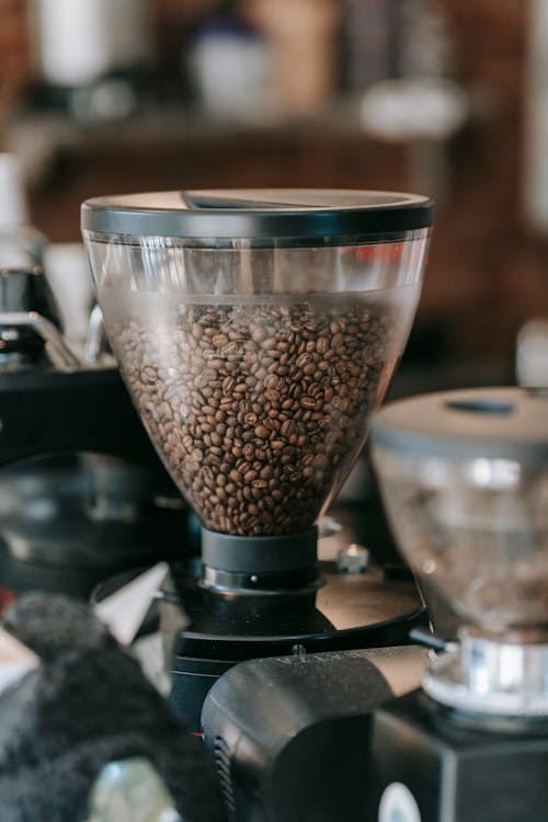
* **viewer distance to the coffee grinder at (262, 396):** 110cm
